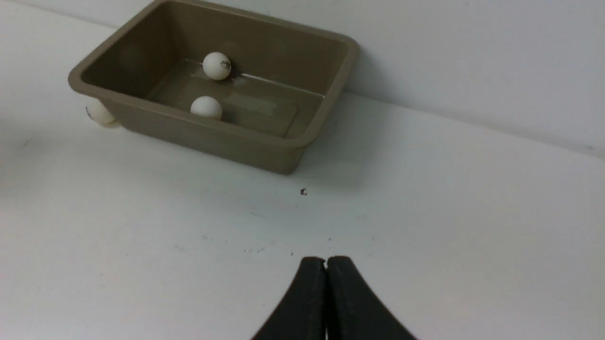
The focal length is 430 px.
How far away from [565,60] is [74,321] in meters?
0.602

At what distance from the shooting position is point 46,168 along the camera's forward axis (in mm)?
524

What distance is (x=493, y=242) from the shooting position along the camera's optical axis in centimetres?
48.8

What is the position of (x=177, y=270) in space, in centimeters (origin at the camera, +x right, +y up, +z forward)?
(-14.0, -9.7, 44.8)

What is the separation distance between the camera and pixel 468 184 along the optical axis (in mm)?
541

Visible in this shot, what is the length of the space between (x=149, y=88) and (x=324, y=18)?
0.264m

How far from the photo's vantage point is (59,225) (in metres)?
0.474

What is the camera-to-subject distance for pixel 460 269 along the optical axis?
0.465 m

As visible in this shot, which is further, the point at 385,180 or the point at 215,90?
the point at 215,90

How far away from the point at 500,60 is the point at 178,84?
1.451 ft

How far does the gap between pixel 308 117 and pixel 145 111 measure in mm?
221

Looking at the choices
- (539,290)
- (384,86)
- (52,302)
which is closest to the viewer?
(52,302)

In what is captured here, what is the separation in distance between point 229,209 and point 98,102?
0.759 feet

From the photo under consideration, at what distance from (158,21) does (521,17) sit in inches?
18.54

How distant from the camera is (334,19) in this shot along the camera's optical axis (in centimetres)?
57.0

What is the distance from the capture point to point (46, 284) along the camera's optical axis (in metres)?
0.432

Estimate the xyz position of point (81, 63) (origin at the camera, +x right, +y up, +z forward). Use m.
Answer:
(-0.275, 0.136, 0.514)

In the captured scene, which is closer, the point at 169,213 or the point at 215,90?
the point at 169,213

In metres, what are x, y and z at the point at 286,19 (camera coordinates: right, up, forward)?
(-0.035, 0.220, 0.596)

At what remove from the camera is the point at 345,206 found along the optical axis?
1.671 feet

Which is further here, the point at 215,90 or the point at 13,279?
the point at 215,90

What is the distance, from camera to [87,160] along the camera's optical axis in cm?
53.5

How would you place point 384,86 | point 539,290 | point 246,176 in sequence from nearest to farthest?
point 539,290, point 246,176, point 384,86
